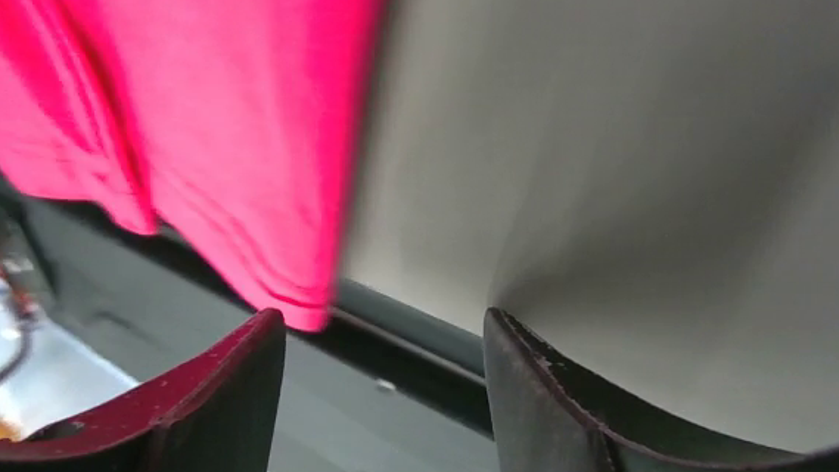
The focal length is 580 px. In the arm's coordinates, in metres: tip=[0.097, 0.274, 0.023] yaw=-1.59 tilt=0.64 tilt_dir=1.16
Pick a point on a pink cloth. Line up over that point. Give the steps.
Pink cloth: at (164, 36)
Where the gripper would land: (419, 282)
Gap right in the picture ≈ -0.080 m
Gap up in the picture ≈ 0.054 m
Picture right, in the arm's axes = (cos(yaw), sin(yaw)) = (cos(-1.59), sin(-1.59)) = (-0.019, -1.000)
Picture up, in the arm's axes = (-sin(yaw), cos(yaw)) = (1.000, -0.019)
Move = gap right × picture right + gap up × picture up = -0.080 × (-0.019, -1.000) + 0.054 × (1.000, -0.019) = (0.056, 0.079) m
New position = tip + move = (0.097, 0.274) + (0.056, 0.079) = (0.153, 0.353) m
Distance to move = √(0.056² + 0.079²) = 0.097 m
Lined up before moving (within 0.02 m)? 0.097 ≥ 0.02, so no
